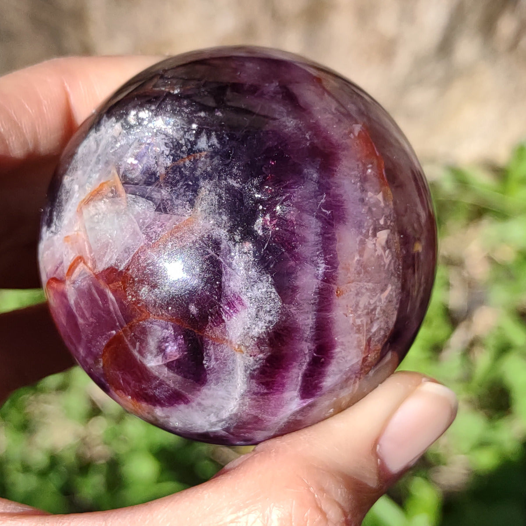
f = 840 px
Length of the straight line joining the spot at column 164, row 164 and the fluorite sphere near column 237, row 243? Use a full sentence.
Answer: From the spot at column 164, row 164 to the fluorite sphere near column 237, row 243 it is 1.6 cm.
Length of the straight line joining the spot at column 199, row 251 and the spot at column 168, row 267? Use a full sentence.
Answer: From the spot at column 199, row 251 to the spot at column 168, row 267 it is 0.5 cm.
How far is the fluorite sphere near column 237, row 243 from me, looking through this camera? Use a full sentence.
Answer: Along the camera's viewing axis, the fluorite sphere near column 237, row 243 is 11.8 cm out.
Estimate the camera's range to the spot at column 166, row 83. Use a full sentence.
Answer: Along the camera's viewing axis, the spot at column 166, row 83 is 13.2 cm out.
Less than 8 cm between the lens and the spot at column 168, row 267?
Answer: no
Work out how far the spot at column 199, row 251 is from the camera's viewpoint. Use a full sentence.
Answer: Along the camera's viewing axis, the spot at column 199, row 251 is 11.8 cm out.
